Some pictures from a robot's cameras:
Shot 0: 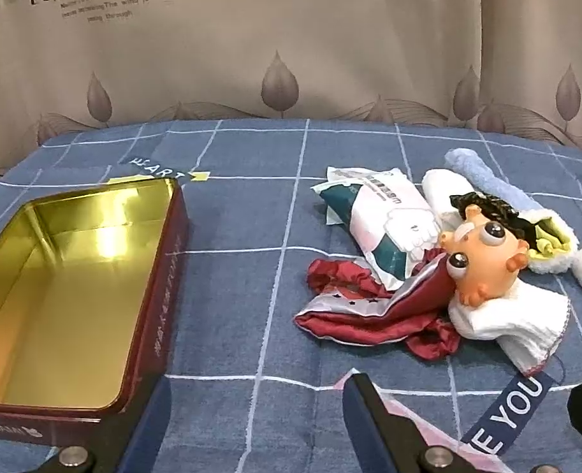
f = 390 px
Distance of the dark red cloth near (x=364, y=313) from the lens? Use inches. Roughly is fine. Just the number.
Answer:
9
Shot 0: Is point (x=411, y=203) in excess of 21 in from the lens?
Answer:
no
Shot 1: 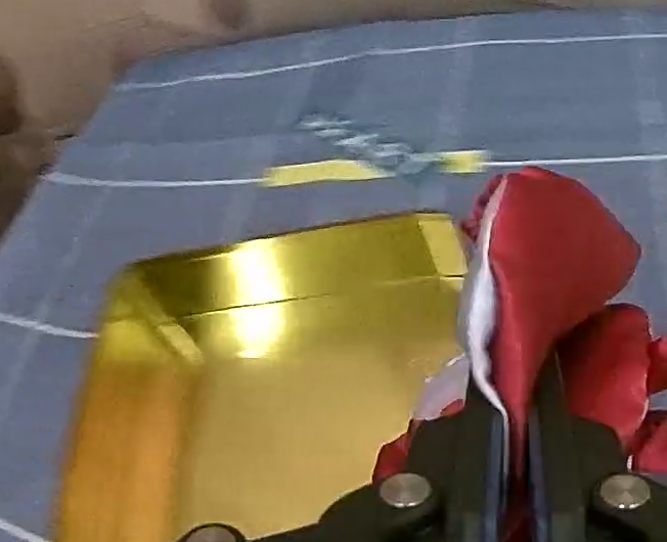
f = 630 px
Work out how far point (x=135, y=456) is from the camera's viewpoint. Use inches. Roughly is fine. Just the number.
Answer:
11
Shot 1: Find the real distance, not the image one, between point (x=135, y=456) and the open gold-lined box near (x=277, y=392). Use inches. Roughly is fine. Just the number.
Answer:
3
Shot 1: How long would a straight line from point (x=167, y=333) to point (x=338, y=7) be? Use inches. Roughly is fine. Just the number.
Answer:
11
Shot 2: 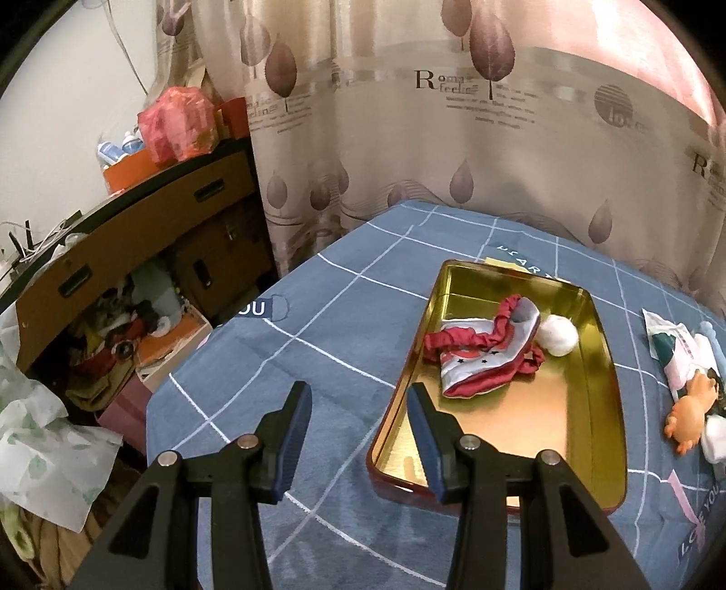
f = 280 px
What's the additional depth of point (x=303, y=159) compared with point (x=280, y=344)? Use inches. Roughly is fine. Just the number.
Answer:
12
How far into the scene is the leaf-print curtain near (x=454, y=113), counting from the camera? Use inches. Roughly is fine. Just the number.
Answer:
15
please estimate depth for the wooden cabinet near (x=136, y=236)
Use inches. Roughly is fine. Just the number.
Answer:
19
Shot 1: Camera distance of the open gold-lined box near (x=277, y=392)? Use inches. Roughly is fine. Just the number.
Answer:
12
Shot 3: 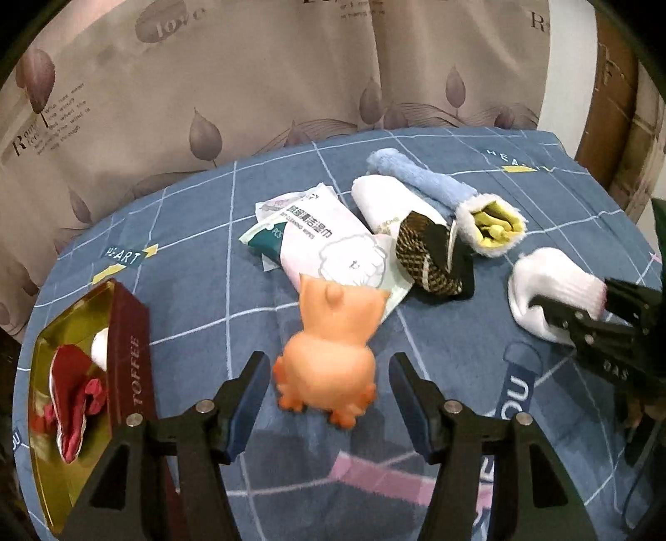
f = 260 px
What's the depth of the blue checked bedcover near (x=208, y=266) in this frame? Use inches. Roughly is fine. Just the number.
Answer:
9
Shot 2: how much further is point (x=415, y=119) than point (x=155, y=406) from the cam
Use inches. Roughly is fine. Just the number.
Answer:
8
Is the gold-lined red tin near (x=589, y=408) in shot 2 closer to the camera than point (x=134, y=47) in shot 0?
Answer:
yes
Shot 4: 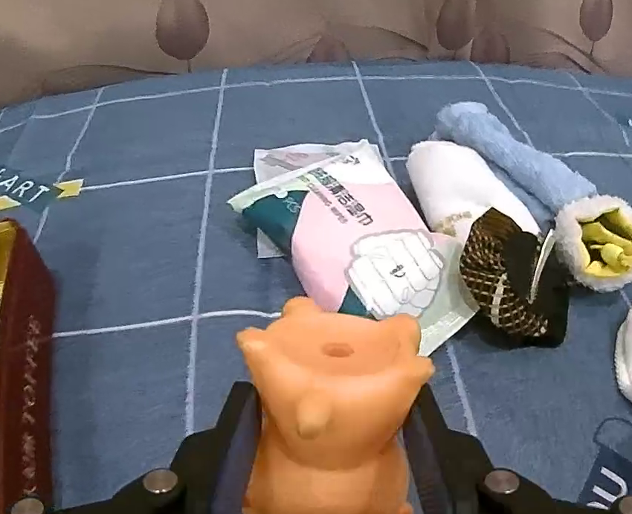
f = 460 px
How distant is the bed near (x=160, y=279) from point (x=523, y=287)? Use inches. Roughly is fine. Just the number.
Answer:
8
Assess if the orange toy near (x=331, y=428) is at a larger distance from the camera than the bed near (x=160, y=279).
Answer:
no
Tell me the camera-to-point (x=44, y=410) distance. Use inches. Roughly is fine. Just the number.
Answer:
7
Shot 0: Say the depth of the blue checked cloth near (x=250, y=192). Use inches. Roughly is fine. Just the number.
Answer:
16
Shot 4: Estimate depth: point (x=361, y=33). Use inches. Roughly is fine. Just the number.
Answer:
16
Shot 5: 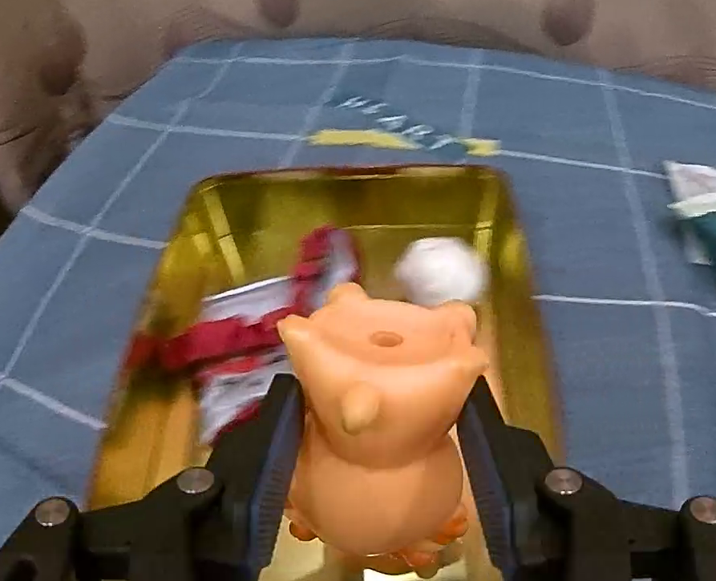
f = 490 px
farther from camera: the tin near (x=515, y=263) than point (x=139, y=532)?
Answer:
yes
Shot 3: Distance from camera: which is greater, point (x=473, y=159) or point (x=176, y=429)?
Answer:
point (x=473, y=159)
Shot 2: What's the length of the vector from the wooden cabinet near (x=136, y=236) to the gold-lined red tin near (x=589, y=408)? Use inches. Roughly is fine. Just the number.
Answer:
32
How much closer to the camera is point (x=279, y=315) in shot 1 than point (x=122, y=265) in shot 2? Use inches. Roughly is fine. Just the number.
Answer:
6
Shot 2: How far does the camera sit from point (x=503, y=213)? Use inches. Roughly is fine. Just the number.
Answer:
18
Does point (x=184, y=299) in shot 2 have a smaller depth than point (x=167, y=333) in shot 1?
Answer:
no
